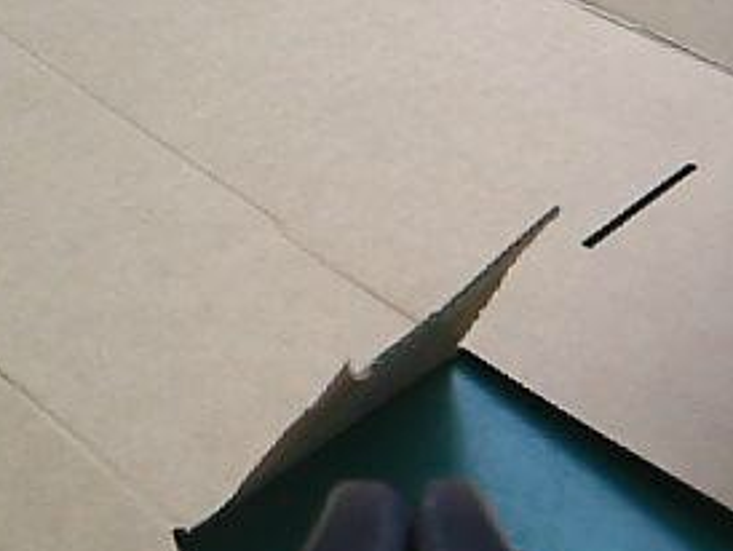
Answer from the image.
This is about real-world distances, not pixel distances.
<question>How far are the spot at (6,4) and the spot at (127,143) from each other?</question>
<answer>10.0 centimeters.</answer>
<question>I want to know how far the spot at (129,217) is from the camera.</question>
<answer>40.8 centimeters.</answer>
<question>How far is the spot at (712,193) to the spot at (124,185)?</question>
<answer>19.1 centimeters.</answer>
